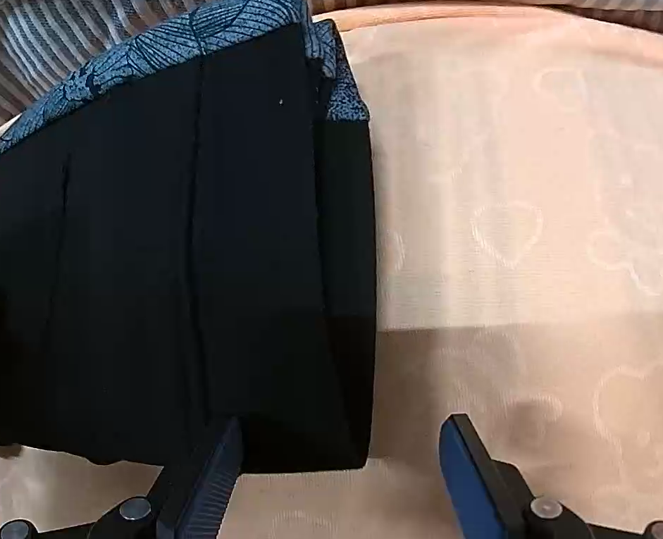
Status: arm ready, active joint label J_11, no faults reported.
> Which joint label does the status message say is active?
The active joint label is J_11.
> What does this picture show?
A gripper's two fingers are positioned near a folded black cloth item with blue patterned trim, lying on a light peach fabric.
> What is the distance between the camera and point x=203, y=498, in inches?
3.2
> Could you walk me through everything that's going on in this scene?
A folded black garment or piece of fabric with blue patterned material along its top edge lies on a peach cloth decorated with faint hearts. Two dark gripper fingers with blue pads reach in from the bottom, the left one touching or overlapping the lower edge of the black fabric. Striped fabric runs along the top of the view, and a shadow falls across the lower part of the cloth.
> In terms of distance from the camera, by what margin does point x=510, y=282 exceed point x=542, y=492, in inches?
1.3
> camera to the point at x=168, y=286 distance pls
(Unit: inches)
5.7
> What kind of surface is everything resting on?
A pale peach cloth with heart patterns
